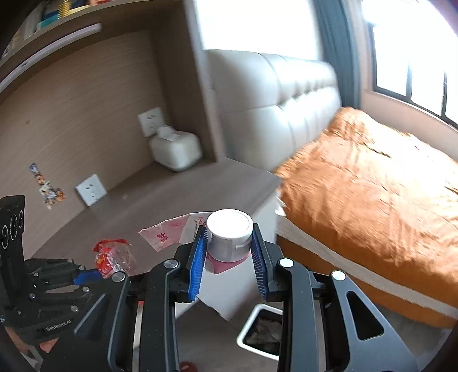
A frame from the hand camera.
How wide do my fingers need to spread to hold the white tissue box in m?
Approximately 0.115 m.

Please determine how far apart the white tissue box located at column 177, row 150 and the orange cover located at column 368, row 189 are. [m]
Approximately 0.865 m.

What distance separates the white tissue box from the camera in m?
Approximately 0.475 m.

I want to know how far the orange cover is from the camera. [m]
Approximately 0.668 m.

